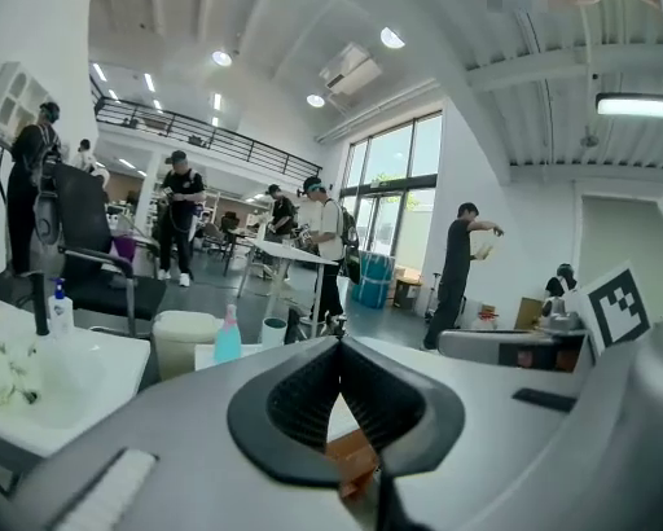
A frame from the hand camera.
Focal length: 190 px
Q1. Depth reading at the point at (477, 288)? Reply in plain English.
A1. I'd estimate 258 centimeters.

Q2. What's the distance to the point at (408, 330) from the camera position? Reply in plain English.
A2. Looks like 242 centimeters.

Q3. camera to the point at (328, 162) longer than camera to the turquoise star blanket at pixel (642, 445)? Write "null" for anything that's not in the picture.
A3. null

